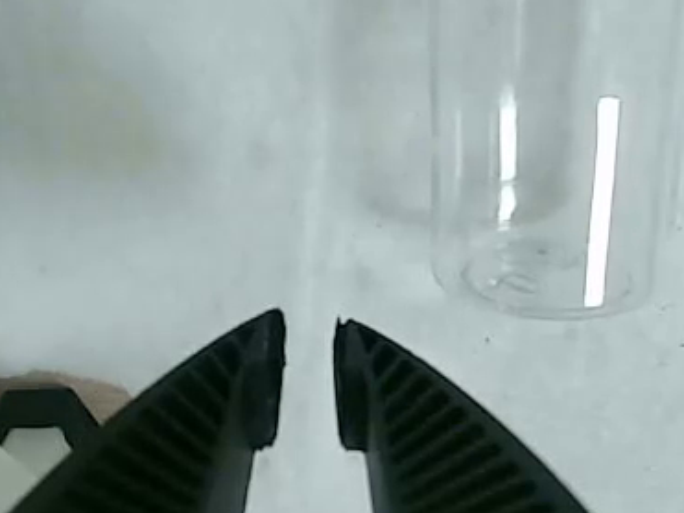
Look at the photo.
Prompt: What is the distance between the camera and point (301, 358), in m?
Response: 0.178 m

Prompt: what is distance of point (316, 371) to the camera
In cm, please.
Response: 17.9 cm

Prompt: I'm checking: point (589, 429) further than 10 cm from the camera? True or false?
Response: True

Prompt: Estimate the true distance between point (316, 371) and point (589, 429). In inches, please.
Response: 2.6 in

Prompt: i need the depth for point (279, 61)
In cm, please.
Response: 15.4 cm

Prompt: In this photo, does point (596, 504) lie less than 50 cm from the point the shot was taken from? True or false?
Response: True

